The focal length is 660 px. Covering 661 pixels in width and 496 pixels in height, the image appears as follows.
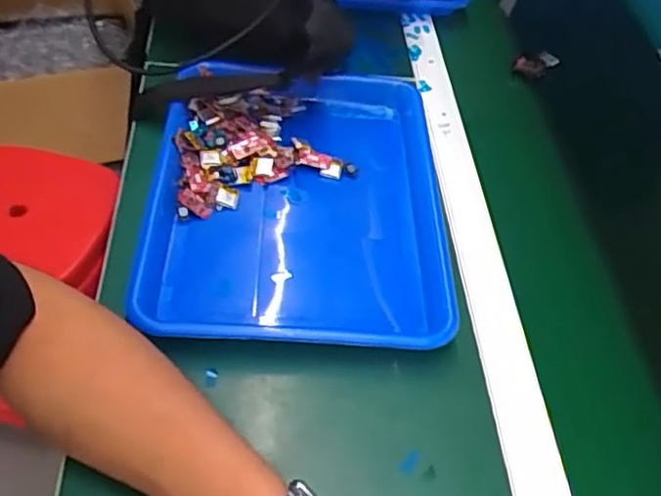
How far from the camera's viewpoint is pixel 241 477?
374 millimetres

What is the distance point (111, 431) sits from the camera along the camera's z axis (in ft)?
1.261

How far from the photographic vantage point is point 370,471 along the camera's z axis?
1.476 feet

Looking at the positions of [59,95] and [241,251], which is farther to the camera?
[59,95]

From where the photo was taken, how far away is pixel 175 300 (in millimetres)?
510

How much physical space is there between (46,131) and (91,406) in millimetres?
1166

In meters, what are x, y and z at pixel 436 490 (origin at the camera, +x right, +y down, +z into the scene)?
(0.071, 0.163, 0.445)

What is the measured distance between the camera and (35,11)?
163.0cm

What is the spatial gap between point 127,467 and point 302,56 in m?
0.392

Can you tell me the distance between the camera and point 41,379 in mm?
396

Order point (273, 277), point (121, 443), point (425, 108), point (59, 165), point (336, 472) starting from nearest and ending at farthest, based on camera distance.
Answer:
point (121, 443), point (336, 472), point (273, 277), point (425, 108), point (59, 165)

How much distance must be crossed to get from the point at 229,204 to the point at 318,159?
96 mm

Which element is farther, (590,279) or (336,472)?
(590,279)

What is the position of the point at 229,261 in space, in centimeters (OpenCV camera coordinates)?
(-8.3, 1.1, 54.4)

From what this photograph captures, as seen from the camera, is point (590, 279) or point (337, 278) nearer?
point (337, 278)

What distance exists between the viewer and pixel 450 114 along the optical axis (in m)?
0.708

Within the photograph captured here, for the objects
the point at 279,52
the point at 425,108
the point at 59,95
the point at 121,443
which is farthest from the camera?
the point at 59,95

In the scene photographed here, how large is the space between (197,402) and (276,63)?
1.226 ft

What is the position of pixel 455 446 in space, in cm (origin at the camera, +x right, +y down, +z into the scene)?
(8.5, 13.6, 45.4)

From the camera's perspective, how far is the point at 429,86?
0.726 m

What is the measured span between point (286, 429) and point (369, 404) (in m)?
0.062

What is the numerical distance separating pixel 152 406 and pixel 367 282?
0.704 feet

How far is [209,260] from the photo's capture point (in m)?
0.542
